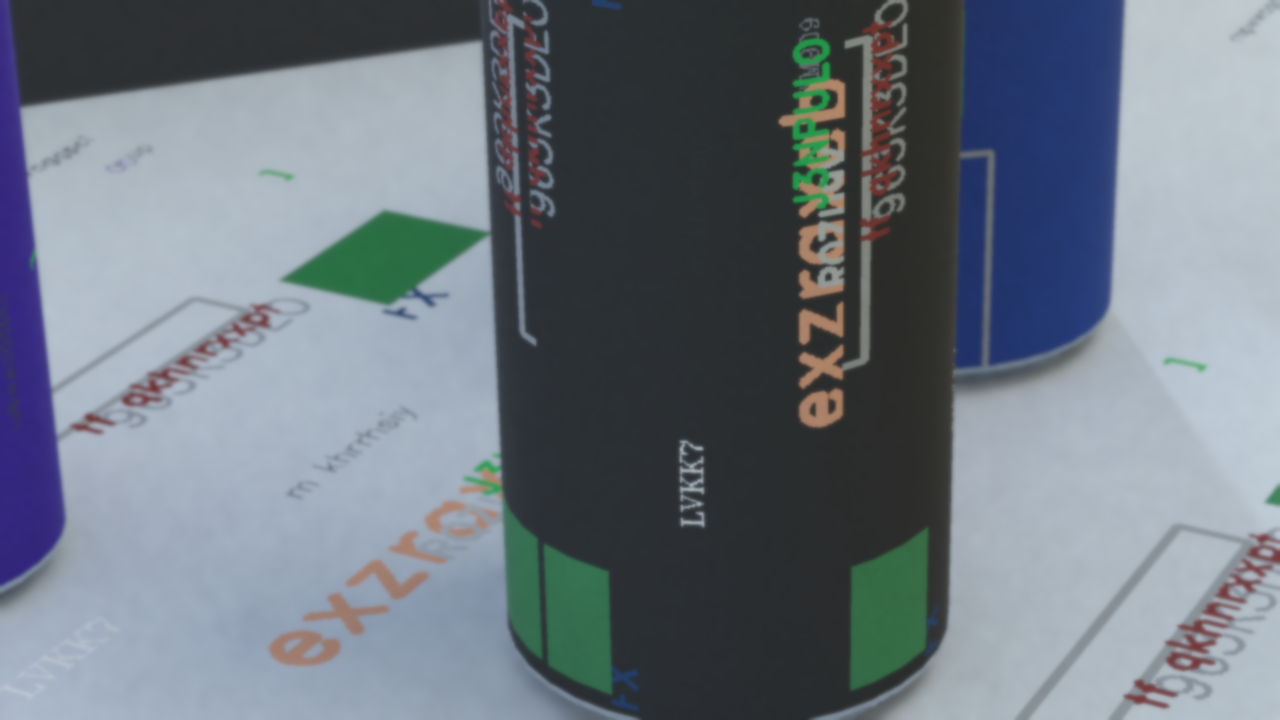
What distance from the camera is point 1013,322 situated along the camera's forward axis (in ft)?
1.854

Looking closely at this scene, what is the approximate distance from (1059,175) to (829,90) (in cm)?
13.9

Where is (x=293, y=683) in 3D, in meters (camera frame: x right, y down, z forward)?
(-0.051, 0.048, 0.489)

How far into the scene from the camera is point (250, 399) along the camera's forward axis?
1.880ft

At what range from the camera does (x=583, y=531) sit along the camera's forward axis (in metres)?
0.461

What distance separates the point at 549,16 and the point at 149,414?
16.6cm

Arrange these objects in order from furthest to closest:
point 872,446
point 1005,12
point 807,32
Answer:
1. point 1005,12
2. point 872,446
3. point 807,32

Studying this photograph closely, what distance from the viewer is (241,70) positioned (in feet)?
2.331

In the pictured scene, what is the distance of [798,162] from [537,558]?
7.7 cm

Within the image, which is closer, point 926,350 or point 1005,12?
point 926,350

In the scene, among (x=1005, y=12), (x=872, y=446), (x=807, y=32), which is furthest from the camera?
(x=1005, y=12)

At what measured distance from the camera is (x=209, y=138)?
2.230ft

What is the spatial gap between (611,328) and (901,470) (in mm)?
48

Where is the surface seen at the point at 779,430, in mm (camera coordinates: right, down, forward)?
(19, 10, 447)

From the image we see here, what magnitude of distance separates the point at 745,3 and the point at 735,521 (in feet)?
0.246

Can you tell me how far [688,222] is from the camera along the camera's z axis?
0.433 meters

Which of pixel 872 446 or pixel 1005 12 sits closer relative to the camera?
pixel 872 446

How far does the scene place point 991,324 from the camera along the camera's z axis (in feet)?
1.850

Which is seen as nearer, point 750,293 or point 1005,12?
point 750,293

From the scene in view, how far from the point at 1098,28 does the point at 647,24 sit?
0.498ft

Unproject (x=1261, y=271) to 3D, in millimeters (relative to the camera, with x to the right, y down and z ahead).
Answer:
(115, -16, 611)

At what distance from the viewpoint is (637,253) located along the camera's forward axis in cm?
43.7

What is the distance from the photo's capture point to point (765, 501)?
451 millimetres
